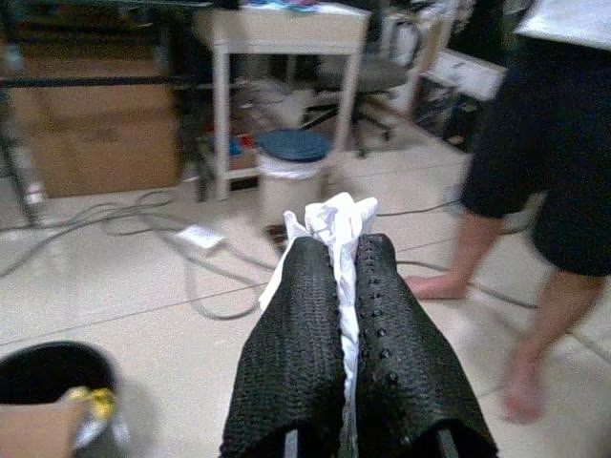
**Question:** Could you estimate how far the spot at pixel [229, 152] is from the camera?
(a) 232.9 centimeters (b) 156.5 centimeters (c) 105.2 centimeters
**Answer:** (b) 156.5 centimeters

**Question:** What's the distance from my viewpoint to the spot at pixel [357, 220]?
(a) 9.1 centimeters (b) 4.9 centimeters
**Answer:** (a) 9.1 centimeters

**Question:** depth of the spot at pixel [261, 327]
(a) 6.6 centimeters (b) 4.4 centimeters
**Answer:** (a) 6.6 centimeters

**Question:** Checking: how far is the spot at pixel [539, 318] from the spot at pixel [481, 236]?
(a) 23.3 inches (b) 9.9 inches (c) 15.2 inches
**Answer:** (b) 9.9 inches

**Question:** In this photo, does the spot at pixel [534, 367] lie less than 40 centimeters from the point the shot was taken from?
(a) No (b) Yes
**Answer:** (a) No

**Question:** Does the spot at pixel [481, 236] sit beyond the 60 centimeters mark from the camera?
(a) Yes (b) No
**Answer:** (a) Yes

